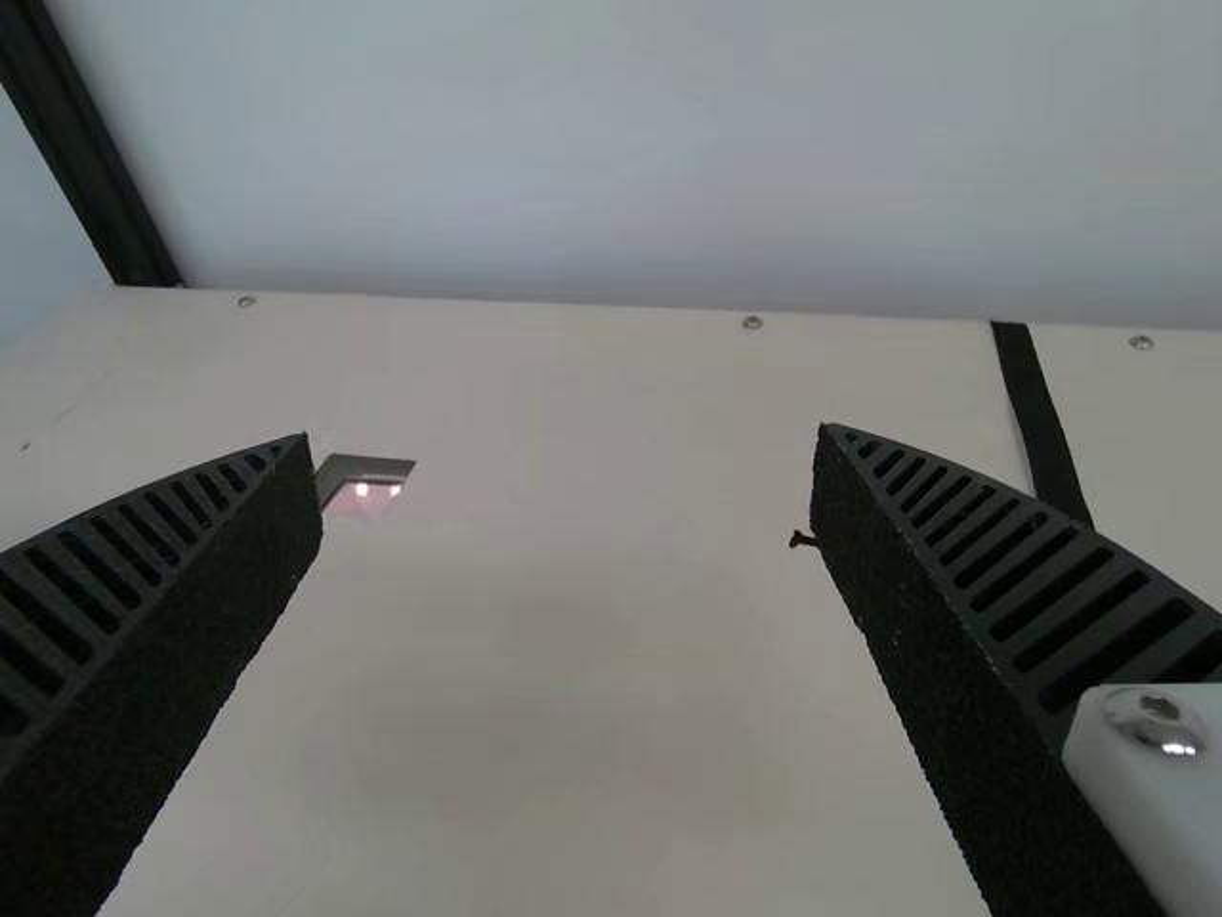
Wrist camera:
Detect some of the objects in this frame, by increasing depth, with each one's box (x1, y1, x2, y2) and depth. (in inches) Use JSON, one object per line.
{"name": "small black object", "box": [0, 436, 321, 917], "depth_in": 3.0}
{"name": "small black object", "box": [811, 424, 1222, 917], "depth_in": 3.1}
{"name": "black strap", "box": [991, 323, 1092, 525], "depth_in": 16.3}

